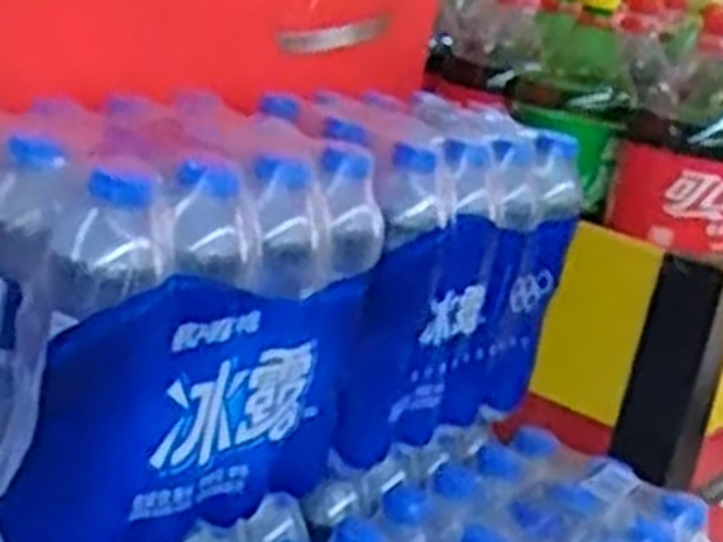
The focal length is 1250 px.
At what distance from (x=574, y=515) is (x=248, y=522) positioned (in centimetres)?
26.6

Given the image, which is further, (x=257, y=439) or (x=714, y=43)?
(x=714, y=43)

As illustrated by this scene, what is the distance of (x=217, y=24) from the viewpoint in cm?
86.4

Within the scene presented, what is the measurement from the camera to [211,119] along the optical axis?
2.547ft

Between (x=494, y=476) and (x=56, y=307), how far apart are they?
0.445 m

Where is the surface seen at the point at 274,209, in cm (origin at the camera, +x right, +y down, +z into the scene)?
(-5.1, -3.5, 72.1)

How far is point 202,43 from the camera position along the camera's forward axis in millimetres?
863

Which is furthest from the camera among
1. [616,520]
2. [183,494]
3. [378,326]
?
[616,520]

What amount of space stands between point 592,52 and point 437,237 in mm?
506

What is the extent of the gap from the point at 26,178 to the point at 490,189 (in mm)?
370

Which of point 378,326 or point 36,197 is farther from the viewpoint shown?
point 378,326

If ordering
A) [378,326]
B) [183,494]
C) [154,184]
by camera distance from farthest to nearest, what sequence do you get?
[378,326] → [183,494] → [154,184]

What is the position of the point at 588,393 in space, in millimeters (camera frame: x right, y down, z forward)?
(181, 98, 1020)

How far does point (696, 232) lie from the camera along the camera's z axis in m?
1.021

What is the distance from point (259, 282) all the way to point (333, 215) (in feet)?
0.253

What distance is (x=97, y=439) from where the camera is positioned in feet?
2.128

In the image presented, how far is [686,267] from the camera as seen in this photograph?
985mm

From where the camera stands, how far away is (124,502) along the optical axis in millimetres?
673

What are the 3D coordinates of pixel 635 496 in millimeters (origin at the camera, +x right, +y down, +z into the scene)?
(204, 169, 961)

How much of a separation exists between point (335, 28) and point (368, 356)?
279 mm

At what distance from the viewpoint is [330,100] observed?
0.895 metres

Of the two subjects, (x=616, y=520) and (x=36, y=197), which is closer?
(x=36, y=197)

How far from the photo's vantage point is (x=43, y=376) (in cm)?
61.7
